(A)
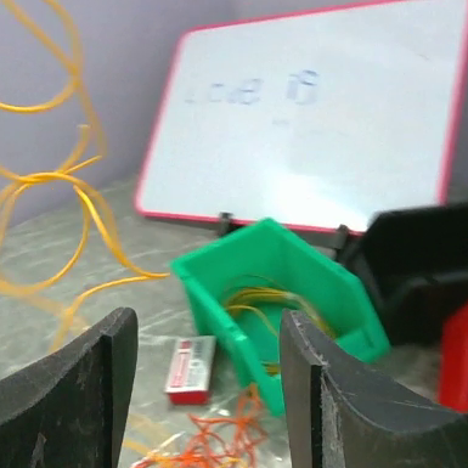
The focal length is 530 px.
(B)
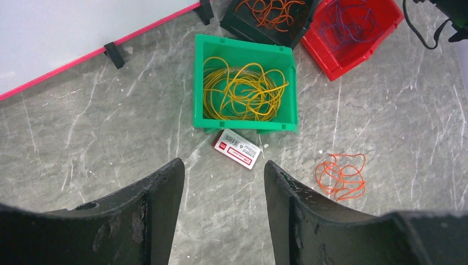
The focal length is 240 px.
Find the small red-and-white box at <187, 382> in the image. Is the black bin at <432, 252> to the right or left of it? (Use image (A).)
right
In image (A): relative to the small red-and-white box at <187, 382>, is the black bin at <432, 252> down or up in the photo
up
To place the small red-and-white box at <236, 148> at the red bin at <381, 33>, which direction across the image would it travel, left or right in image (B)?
right
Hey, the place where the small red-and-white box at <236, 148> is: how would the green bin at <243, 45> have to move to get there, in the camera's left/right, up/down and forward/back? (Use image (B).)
left by 9 mm / down by 143 mm / forward by 49 mm
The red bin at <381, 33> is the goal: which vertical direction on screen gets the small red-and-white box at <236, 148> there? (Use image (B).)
up
